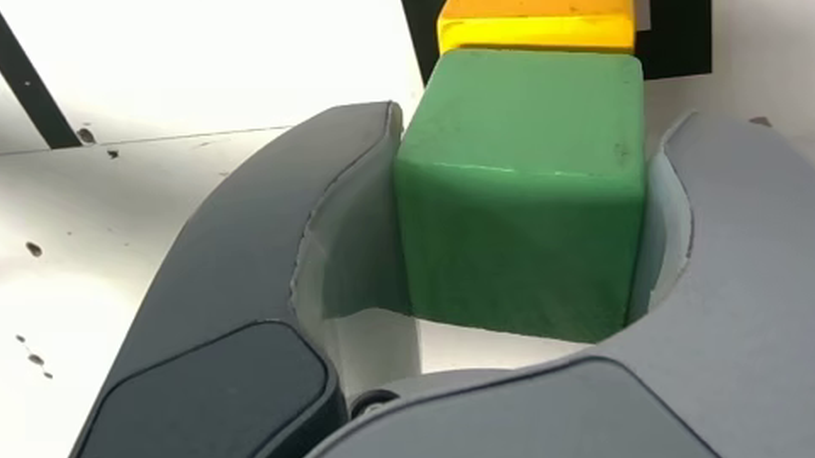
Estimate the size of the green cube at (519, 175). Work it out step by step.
Actual size ≈ 5.3 cm
Edge pixels: (512, 331), (525, 51)
Apparent size = sqrt((525 - 512)^2 + (331 - 51)^2) = 280 px
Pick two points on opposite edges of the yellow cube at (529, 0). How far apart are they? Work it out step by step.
Actual size ≈ 3.9 cm
Edge pixels: (447, 0), (632, 0)
Apparent size = 632 - 447 = 185 px
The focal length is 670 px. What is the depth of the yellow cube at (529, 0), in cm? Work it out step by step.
Depth = focal length * actual size / apparent size = 670 * 3.9 / 185 = 14.1 cm
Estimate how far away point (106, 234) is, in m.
0.341
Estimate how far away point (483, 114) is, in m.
0.116
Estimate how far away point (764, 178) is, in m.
0.085
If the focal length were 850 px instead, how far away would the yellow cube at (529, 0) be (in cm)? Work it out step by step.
Depth = focal length * actual size / apparent size = 850 * 3.9 / 185 = 17.9 cm
